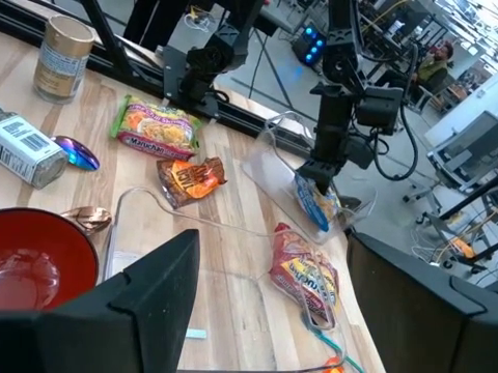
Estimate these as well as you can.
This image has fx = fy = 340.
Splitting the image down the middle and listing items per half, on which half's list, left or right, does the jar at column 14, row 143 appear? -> left
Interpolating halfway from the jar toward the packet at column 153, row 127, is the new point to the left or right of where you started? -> right
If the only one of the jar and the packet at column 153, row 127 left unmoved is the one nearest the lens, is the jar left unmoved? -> yes
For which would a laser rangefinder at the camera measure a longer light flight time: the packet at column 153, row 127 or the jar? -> the packet
